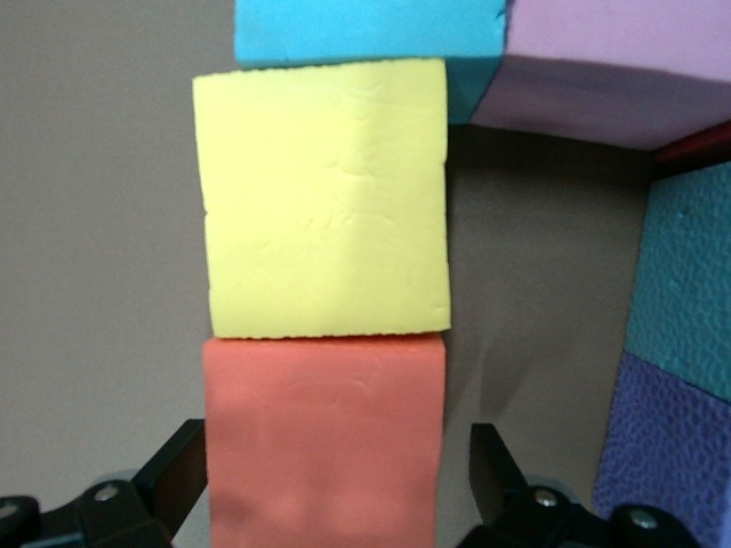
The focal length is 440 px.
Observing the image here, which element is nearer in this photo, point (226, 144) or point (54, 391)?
point (226, 144)

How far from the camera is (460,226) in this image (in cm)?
15.9

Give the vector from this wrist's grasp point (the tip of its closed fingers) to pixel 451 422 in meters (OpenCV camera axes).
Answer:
(0.041, -0.008, 0.001)

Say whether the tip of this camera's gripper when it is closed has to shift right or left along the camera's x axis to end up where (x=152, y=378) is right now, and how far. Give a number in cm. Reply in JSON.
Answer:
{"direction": "left", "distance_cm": 7.5}

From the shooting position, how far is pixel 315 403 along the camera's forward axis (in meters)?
0.108

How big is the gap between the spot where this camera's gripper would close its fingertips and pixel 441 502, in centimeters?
4.5

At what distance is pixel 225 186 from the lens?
104 millimetres

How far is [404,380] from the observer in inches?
4.17

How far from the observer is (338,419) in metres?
0.108

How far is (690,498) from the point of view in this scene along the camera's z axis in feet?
0.370

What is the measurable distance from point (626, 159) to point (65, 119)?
0.207 metres

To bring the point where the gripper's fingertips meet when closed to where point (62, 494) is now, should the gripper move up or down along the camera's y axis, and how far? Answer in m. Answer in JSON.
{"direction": "down", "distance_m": 0.027}

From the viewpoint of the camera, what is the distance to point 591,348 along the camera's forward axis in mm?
159

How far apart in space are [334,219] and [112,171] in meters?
0.115

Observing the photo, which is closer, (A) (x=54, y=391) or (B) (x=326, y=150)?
(B) (x=326, y=150)

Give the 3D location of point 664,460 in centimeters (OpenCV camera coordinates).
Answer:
(8.4, 5.2, 12.5)

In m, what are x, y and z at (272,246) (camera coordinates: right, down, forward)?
(-0.023, -0.008, 0.104)

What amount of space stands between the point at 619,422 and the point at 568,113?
105 mm

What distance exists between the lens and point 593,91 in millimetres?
109

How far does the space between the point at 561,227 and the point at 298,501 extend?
12.2 cm

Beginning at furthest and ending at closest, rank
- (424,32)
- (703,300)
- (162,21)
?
1. (162,21)
2. (703,300)
3. (424,32)

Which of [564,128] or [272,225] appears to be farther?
[564,128]

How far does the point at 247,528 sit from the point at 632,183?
161mm

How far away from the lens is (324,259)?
0.104m

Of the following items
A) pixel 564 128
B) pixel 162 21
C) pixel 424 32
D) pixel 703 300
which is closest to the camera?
pixel 424 32

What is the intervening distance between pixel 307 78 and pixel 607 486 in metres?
0.163

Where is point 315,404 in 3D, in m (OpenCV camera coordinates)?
(-0.013, 0.031, 0.108)
